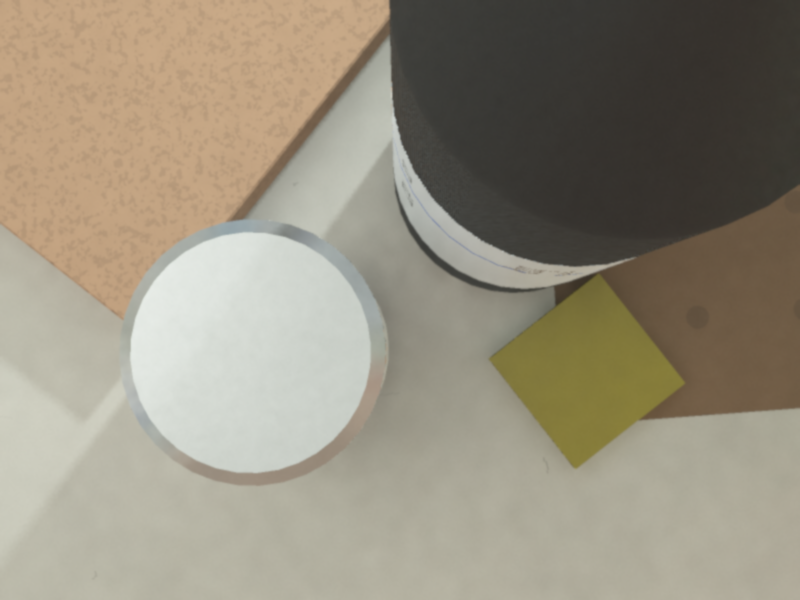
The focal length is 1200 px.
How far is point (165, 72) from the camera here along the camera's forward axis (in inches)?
16.56

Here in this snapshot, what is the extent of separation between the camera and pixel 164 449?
0.33 metres

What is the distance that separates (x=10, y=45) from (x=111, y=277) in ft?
0.29

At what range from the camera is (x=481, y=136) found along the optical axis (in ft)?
0.66

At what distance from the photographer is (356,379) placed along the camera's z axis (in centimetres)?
32.9

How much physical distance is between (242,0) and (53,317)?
13.4 centimetres

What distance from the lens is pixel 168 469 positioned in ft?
1.44

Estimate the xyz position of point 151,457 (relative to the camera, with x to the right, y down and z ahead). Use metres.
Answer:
(-0.091, 0.057, 0.438)

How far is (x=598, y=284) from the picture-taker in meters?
0.43

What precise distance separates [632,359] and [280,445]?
157 mm

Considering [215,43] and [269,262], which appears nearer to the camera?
[269,262]

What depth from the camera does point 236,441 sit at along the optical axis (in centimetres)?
32.9

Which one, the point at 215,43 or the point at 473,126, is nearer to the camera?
the point at 473,126

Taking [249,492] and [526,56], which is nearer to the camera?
[526,56]

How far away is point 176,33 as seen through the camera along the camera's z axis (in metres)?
0.42

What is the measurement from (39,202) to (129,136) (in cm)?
3.9

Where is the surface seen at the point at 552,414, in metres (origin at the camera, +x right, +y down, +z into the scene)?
(0.055, 0.041, 0.432)
